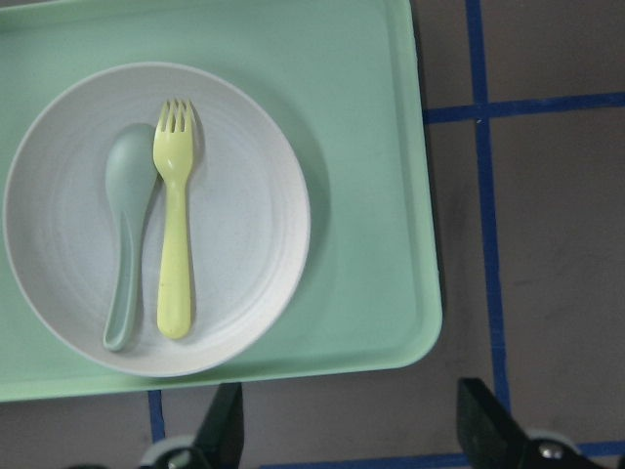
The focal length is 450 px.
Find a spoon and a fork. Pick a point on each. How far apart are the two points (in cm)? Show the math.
Spoon: pixel (126, 245), depth ~ 30.5 cm
Fork: pixel (177, 253), depth ~ 30.8 cm
Gap in the image plane ~ 3.4 cm
Depth gap = 30.8 - 30.5 = 0.3 cm
Total distance = sqrt(gap in the image plane**2 + depth gap**2) = sqrt(3.4**2 + 0.3**2) = 3.4 cm
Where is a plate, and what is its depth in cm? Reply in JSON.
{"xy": [243, 215], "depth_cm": 31.0}
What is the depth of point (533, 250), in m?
0.31
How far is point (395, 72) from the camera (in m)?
0.31
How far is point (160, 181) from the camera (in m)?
0.31
